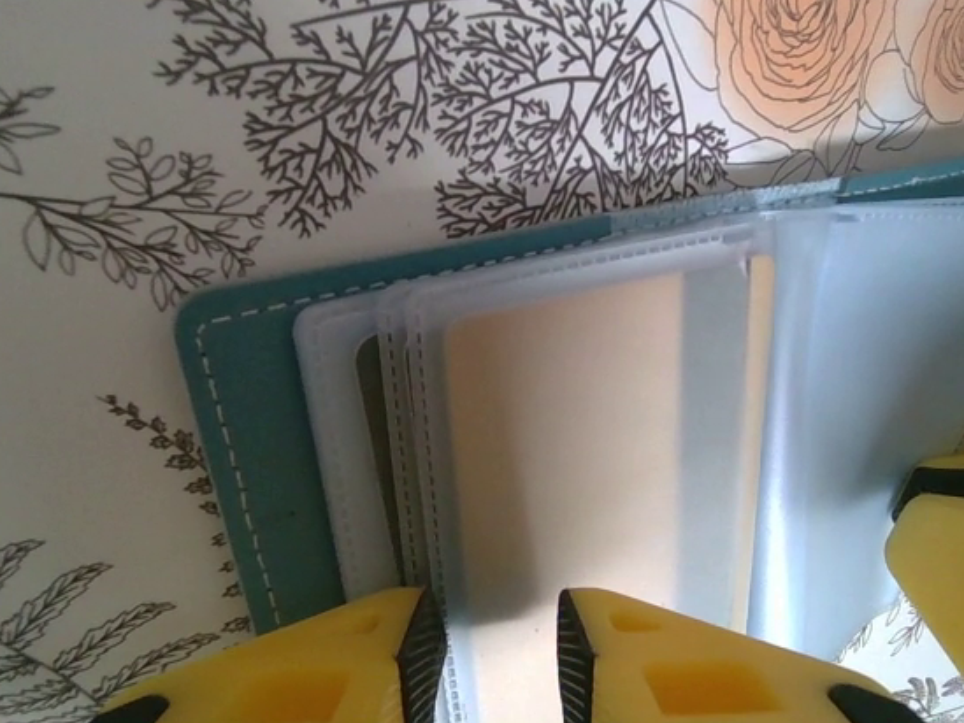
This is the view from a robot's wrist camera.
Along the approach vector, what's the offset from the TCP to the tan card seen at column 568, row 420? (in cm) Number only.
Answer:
1.4
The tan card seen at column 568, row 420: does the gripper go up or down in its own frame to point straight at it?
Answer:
up
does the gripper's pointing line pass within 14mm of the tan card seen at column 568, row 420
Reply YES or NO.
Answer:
NO
